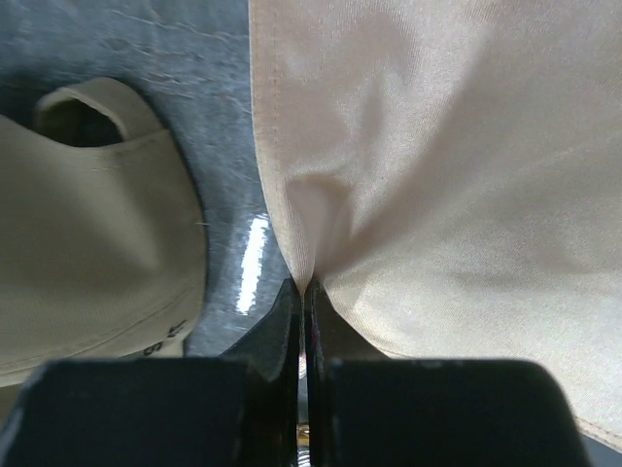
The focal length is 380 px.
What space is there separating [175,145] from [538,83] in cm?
12.4

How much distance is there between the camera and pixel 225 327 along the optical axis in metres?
0.216

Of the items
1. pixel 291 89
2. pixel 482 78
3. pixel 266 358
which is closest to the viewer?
pixel 266 358

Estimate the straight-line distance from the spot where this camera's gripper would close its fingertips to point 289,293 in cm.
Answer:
2.2

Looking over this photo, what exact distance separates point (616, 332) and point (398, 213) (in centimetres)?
8.8

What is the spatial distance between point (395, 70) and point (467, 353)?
0.116m

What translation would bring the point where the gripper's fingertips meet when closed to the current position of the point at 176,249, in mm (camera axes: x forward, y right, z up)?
(5, -52, 15)

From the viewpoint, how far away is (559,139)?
10.3 cm

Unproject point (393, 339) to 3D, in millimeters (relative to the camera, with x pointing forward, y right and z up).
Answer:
(166, 37, -46)

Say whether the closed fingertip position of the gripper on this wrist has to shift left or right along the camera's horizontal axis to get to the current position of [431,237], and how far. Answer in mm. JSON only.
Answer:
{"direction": "right", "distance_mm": 44}

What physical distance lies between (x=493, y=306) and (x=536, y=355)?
0.101 ft

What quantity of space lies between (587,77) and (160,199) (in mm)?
137

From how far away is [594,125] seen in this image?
98 millimetres

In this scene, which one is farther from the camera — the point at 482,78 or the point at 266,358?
the point at 482,78

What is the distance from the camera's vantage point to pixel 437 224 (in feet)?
0.419

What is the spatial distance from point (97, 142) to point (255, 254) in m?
0.079

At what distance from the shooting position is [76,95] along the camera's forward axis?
0.130 m

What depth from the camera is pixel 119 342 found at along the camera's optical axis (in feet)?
0.491

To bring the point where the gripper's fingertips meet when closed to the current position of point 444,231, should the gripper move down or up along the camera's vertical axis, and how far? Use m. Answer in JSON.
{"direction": "up", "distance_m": 0.022}

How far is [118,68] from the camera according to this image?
0.456ft

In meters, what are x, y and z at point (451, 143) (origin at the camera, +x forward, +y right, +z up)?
(0.111, 0.042, 0.027)

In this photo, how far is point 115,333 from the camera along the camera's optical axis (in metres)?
0.144

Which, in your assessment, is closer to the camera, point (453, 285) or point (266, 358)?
point (266, 358)

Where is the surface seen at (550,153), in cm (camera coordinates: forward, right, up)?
(10.6, 6.8, 2.3)

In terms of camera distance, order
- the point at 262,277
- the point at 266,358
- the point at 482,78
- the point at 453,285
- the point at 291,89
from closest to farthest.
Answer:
the point at 266,358, the point at 482,78, the point at 291,89, the point at 453,285, the point at 262,277

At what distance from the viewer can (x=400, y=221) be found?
0.428ft

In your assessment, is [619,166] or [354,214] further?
[354,214]
